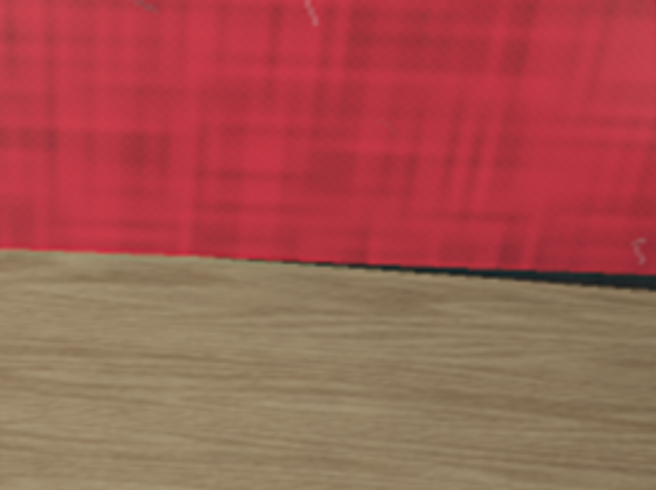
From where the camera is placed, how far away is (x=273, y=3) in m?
0.16

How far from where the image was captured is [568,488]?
1080 mm

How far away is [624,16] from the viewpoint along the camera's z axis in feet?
0.56

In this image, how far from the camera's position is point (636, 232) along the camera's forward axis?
192 millimetres
